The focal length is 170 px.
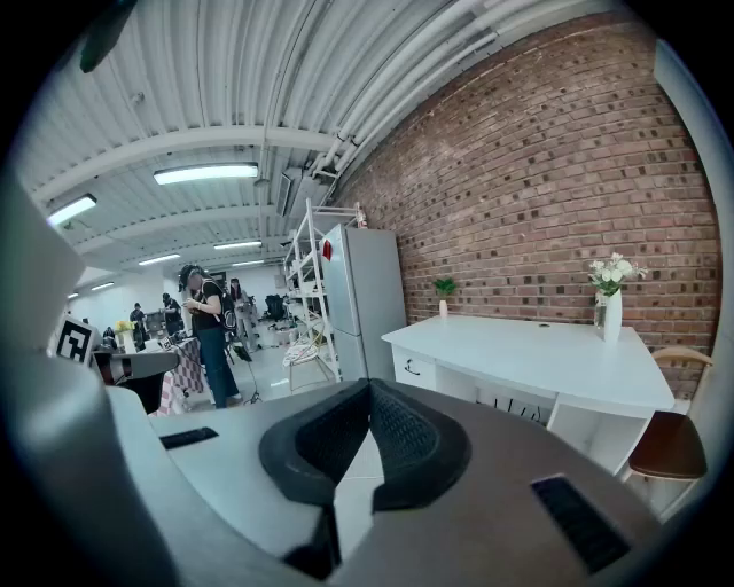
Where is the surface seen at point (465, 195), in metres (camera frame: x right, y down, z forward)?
(0.645, -0.648, 0.989)

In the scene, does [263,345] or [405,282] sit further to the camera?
[263,345]

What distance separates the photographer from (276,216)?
337.0 cm

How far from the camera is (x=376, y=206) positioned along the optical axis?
1.78 metres

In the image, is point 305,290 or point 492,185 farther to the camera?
point 305,290

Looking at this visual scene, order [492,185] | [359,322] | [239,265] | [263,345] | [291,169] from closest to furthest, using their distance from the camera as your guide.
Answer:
[492,185] → [359,322] → [291,169] → [263,345] → [239,265]

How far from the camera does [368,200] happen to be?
1.88 m

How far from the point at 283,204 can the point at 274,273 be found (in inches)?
89.17

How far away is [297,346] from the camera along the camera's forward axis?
172.3 centimetres

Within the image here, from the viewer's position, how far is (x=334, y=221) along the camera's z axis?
1.95 m

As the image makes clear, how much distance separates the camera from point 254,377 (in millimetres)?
1987

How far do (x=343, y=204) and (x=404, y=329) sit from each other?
2110 mm

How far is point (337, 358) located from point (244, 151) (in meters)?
2.68

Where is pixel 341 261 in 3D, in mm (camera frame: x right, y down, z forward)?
(-207, -224, 1274)

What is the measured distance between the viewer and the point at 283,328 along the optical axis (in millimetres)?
3656

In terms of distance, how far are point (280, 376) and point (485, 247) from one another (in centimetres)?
259.7

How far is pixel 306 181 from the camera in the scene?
2107 mm
